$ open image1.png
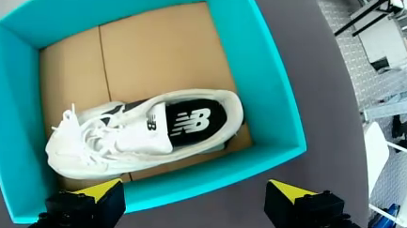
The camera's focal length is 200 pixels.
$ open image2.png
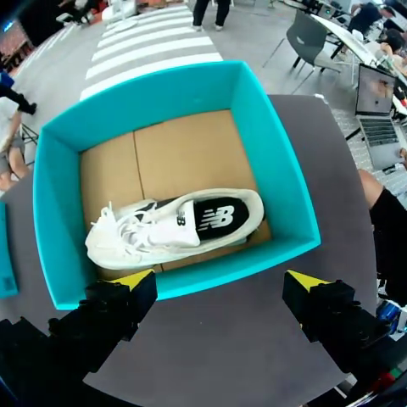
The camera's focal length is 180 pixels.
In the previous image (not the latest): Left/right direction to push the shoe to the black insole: right.
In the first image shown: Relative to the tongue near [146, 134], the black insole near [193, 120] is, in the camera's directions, 50 millimetres to the right, 12 millimetres up and 70 millimetres forward.
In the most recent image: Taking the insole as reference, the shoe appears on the left side in the photo.
